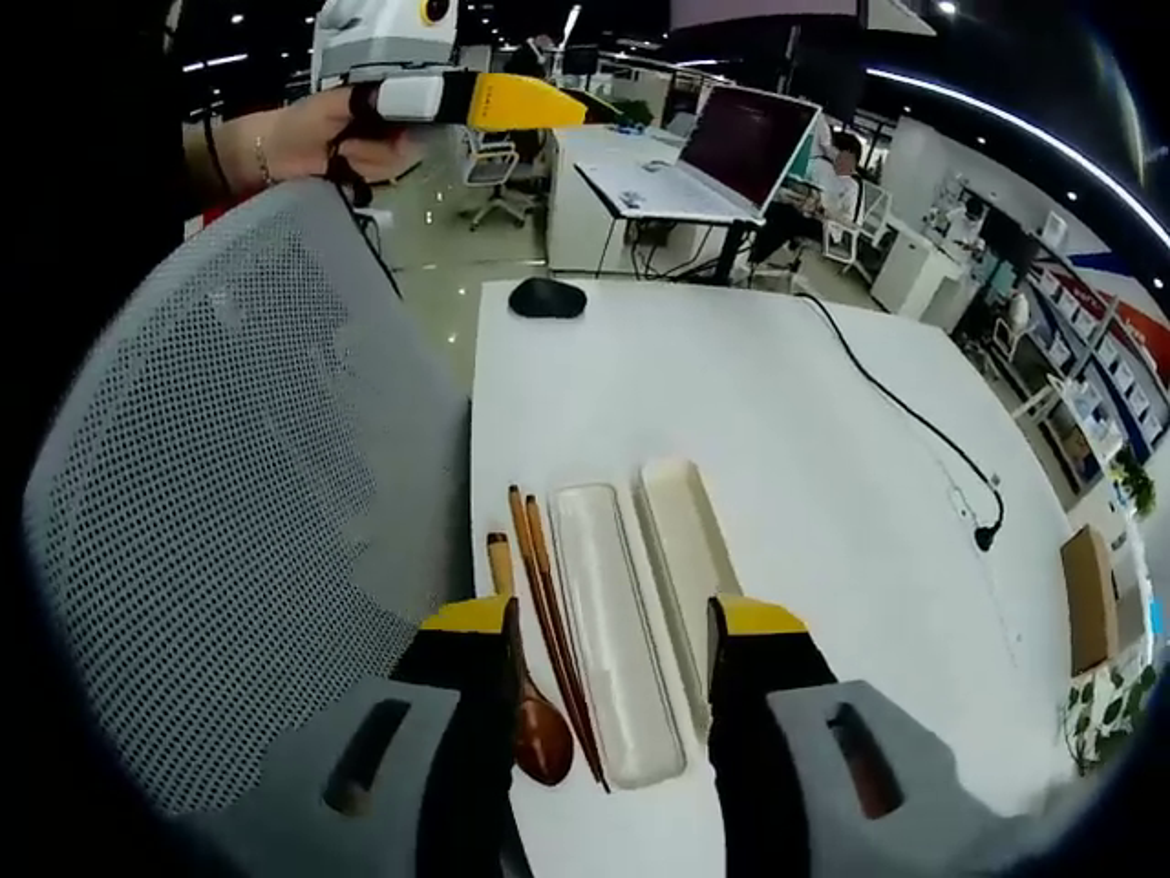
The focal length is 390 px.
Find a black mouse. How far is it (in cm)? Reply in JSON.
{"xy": [542, 297], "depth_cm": 46.4}
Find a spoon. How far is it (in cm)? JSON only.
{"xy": [554, 745], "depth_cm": 18.1}
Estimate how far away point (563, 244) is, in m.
2.01
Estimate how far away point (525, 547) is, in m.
0.28
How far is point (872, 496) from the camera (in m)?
0.36
